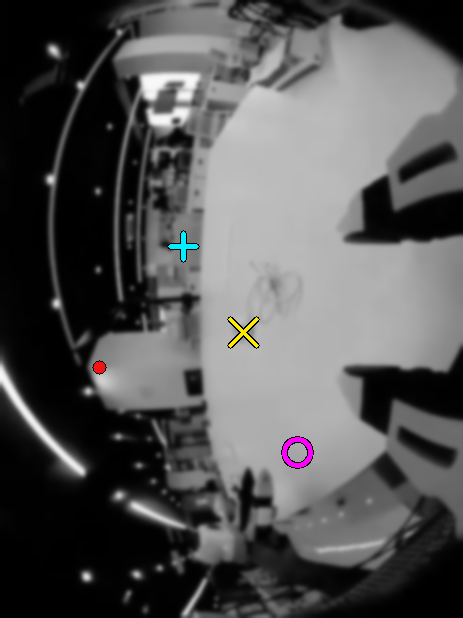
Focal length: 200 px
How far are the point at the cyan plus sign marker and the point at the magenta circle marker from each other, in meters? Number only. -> 1.591
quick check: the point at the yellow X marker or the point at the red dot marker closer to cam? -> point at the yellow X marker
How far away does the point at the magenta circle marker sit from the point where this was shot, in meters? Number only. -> 0.274
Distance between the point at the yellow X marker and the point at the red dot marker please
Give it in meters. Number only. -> 3.113
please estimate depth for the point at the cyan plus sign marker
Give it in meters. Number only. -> 1.565
